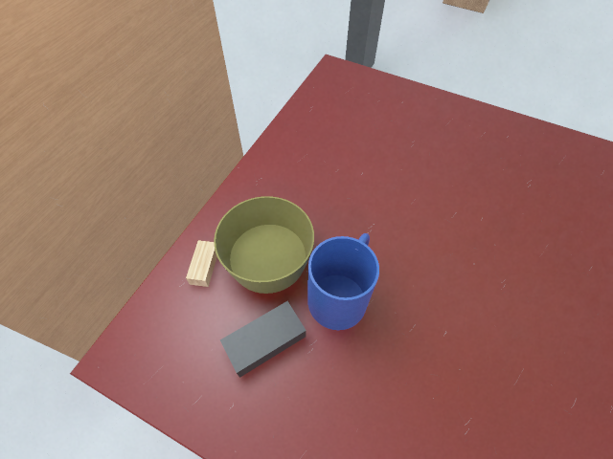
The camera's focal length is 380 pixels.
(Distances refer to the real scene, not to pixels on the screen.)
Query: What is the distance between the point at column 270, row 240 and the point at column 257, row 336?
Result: 6.2 inches
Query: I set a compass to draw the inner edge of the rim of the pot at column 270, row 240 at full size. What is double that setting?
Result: 5.3 inches
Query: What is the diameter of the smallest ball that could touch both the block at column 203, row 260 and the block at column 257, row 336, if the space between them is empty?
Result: 3.6 inches
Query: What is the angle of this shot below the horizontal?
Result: 58 degrees
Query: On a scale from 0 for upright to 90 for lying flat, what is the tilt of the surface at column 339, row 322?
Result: 0 degrees
